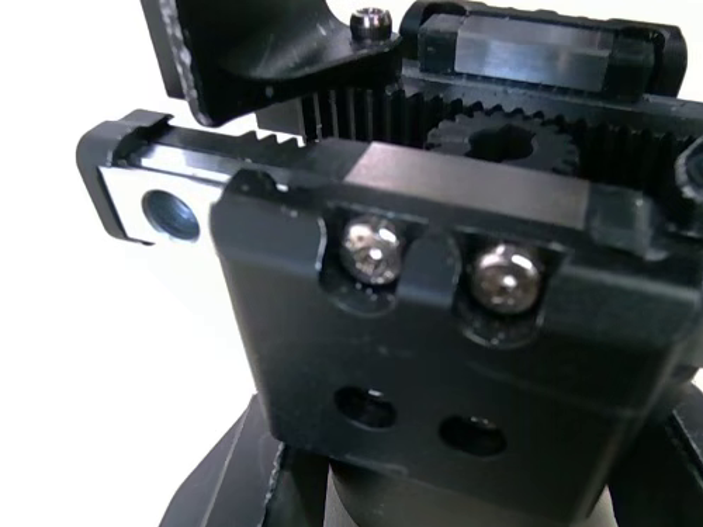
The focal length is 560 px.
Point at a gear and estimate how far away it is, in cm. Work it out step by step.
Location: (512, 139)
Endpoints: (439, 125), (577, 149)
Span in the image = sqrt((577 - 439)^2 + (149 - 125)^2) = 140 px
Actual span: about 1.5 cm
Distance from the camera = focal length * actual span / span in the image = 560 * 1.5 / 140 = 6.0 cm
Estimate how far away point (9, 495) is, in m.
0.09
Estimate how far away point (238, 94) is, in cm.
5.8
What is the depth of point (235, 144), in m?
0.06
